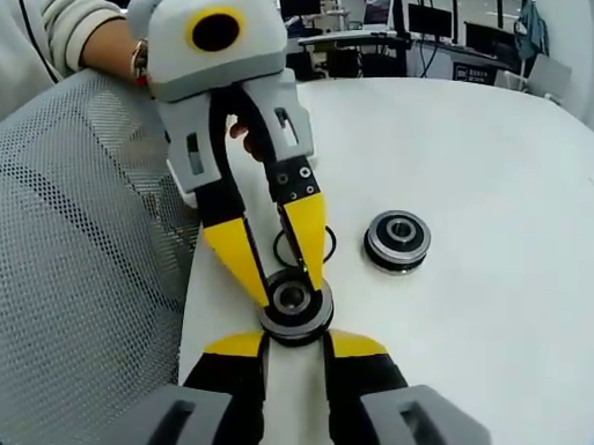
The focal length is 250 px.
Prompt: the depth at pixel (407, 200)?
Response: about 7.5 in

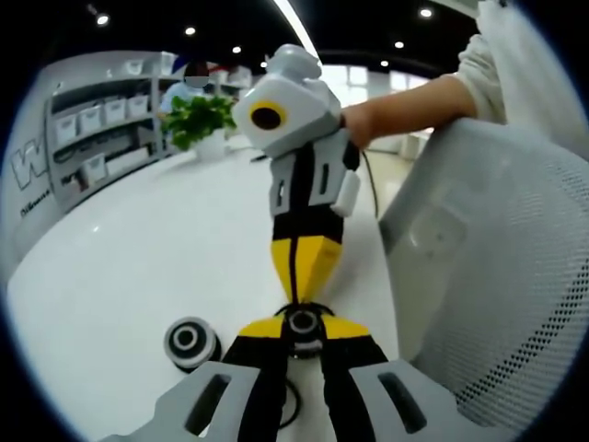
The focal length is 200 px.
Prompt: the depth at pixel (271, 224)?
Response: about 10.6 in

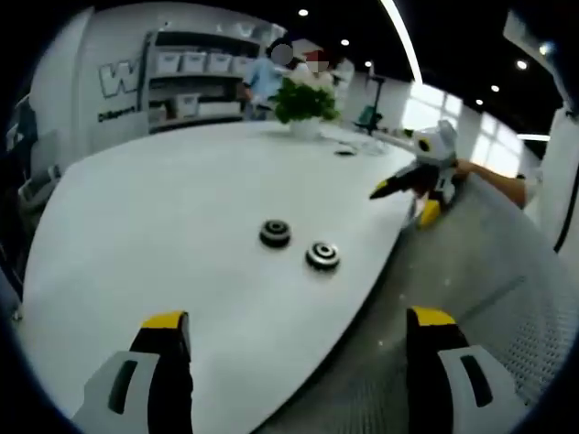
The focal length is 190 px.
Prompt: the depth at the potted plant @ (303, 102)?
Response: about 31.2 in

